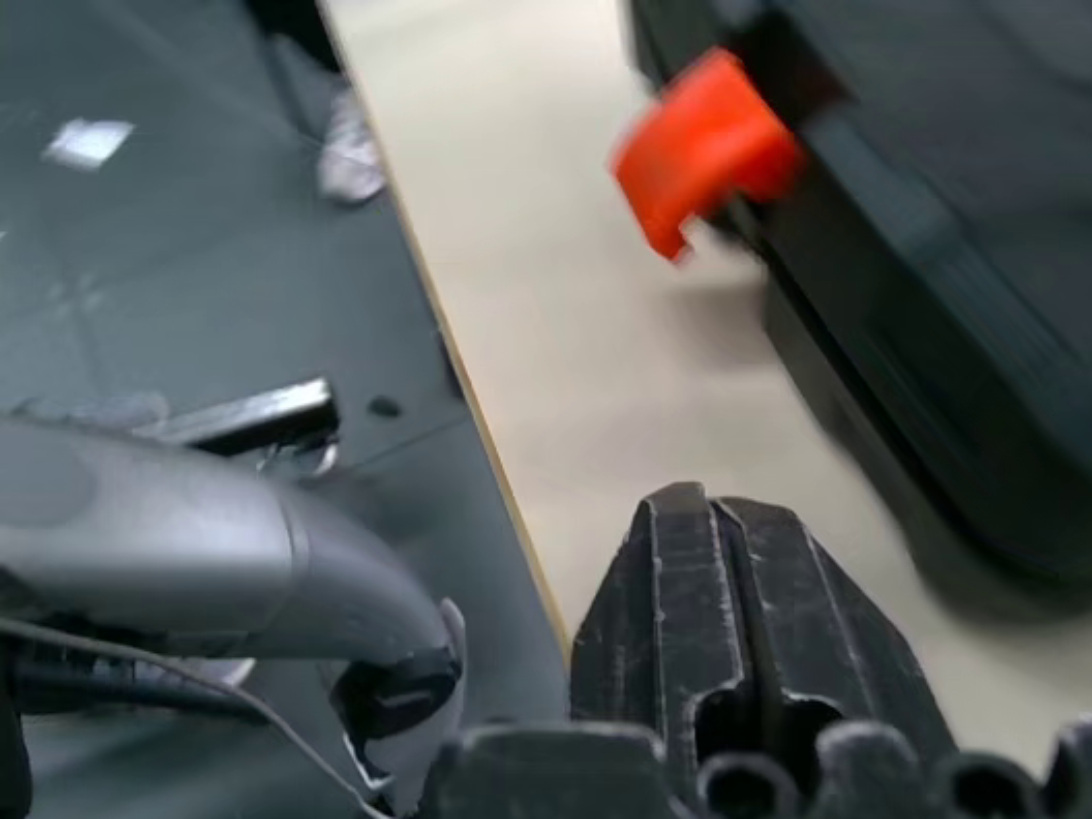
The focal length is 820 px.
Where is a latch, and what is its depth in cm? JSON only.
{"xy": [704, 145], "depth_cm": 17.3}
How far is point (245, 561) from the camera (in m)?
0.415
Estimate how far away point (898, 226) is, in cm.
16.0
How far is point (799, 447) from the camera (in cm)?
19.8
